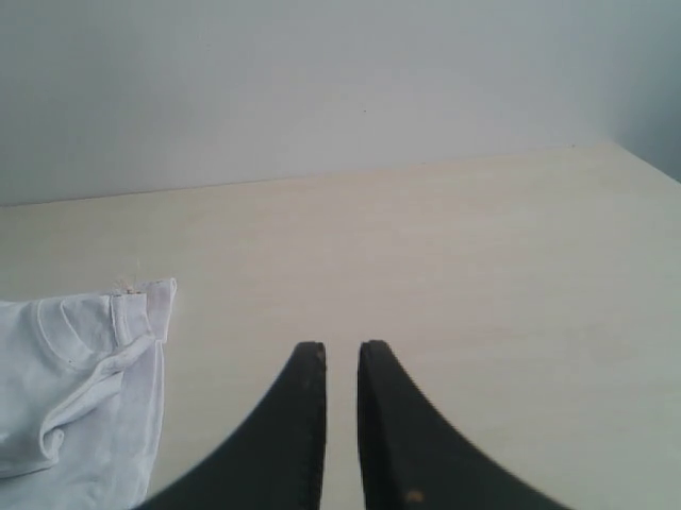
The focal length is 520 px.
<question>Give the along-axis distance from the fingertip plane to the shirt at 73,393. I need it in centimetres.</question>
<answer>roughly 17.2 cm</answer>
<question>Shift needed to aim at the shirt at 73,393, excluding any forward motion, in centimetres?</question>
<answer>16.2 cm left, 13.1 cm down</answer>
